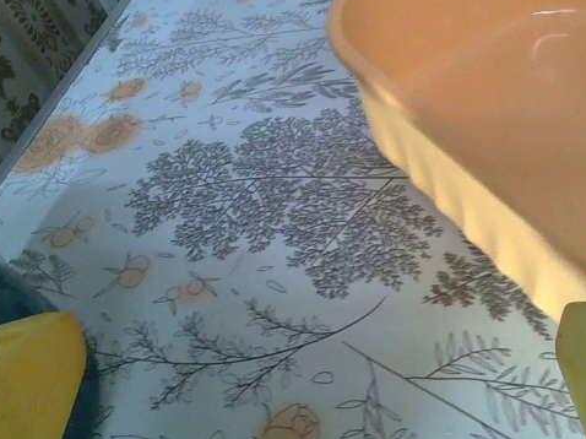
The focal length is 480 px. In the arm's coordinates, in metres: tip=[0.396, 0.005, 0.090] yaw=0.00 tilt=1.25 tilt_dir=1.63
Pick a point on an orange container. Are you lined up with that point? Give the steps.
Orange container: pixel (519, 47)
Spot straight below the gripper: (360, 438)
Error right in the image ≈ 0.095 m
Error up in the image ≈ 0.167 m
Image right, in the arm's axes = (cos(yaw), sin(yaw)) = (cos(0.00), sin(0.00)) = (1.000, 0.000)
Image up, in the arm's axes = (-sin(yaw), cos(yaw)) = (0.000, 1.000)
Move = error right × image right + error up × image up = 0.095 × (1.000, 0.000) + 0.167 × (0.000, 1.000) = (0.095, 0.167) m
Target = tip + move = (0.396, 0.005) + (0.095, 0.167) = (0.491, 0.172) m
Distance to move = √(0.095² + 0.167²) = 0.192 m
Lined up (within 0.02 m)? 0.192 ≥ 0.02, so no
